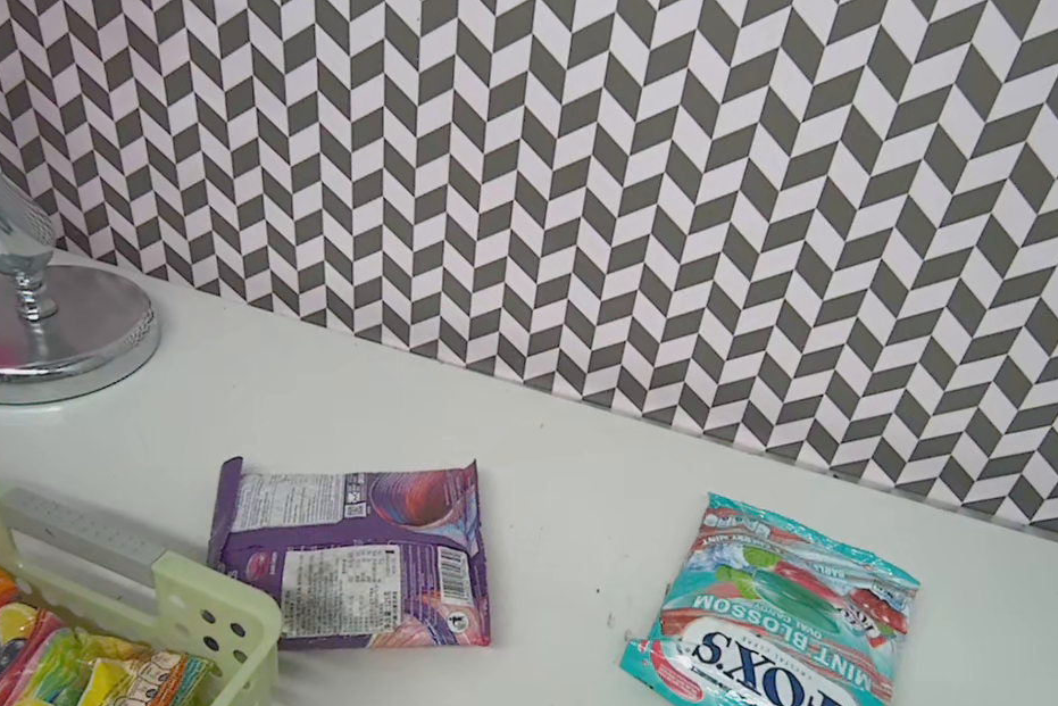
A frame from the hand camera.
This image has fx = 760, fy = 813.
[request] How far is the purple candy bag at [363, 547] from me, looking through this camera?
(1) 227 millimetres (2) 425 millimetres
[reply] (2) 425 millimetres
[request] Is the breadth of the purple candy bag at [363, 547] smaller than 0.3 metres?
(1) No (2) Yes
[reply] (2) Yes
